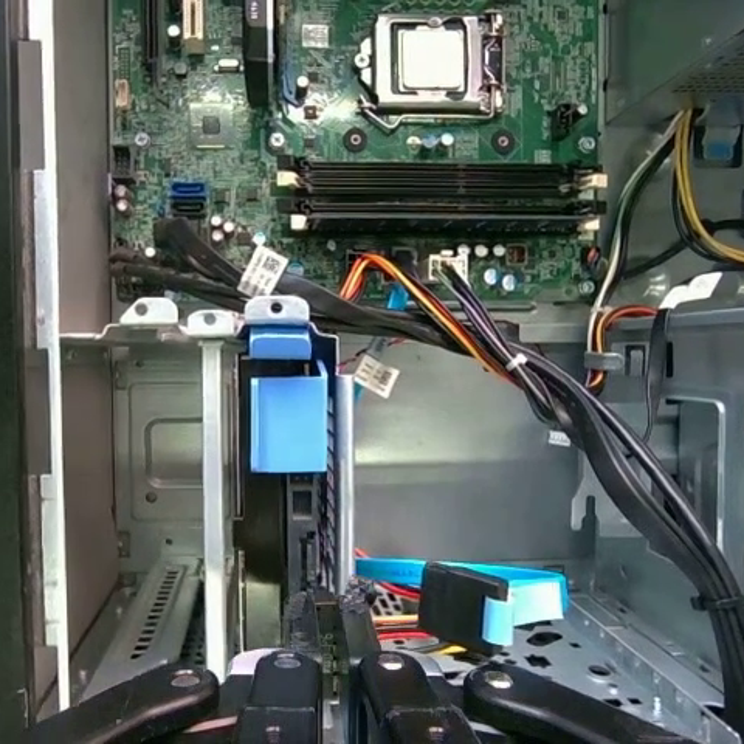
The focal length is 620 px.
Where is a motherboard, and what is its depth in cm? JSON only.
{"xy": [422, 132], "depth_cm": 30.4}
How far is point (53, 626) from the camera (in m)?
0.16
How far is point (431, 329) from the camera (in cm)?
25.6
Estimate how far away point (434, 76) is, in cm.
29.9
